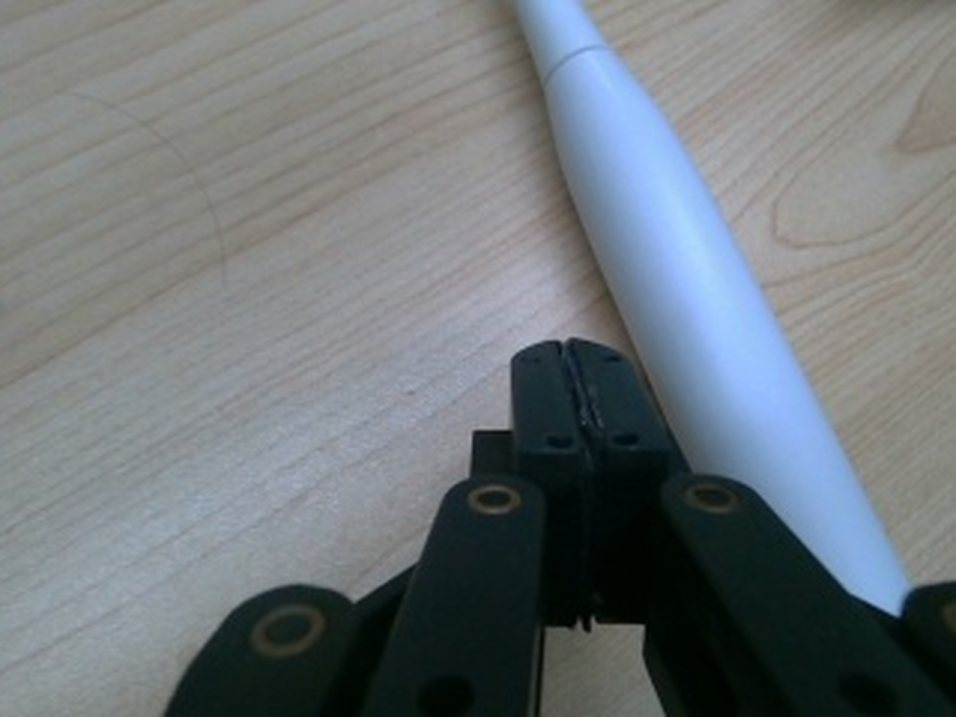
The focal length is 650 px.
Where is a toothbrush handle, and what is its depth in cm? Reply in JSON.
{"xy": [700, 300], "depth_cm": 11.3}
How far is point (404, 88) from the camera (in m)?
0.144
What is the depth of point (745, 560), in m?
0.062
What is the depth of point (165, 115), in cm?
13.7
